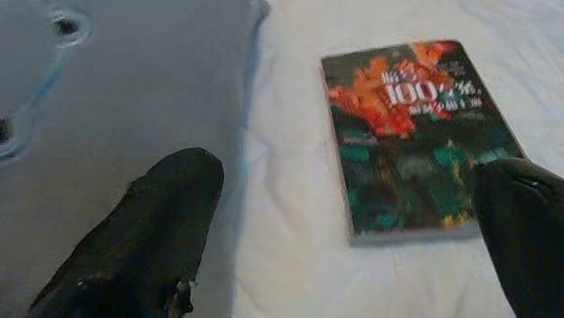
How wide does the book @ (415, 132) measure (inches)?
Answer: It's about 5.6 in across.
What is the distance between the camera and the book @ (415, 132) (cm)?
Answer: 32.8 cm or so.
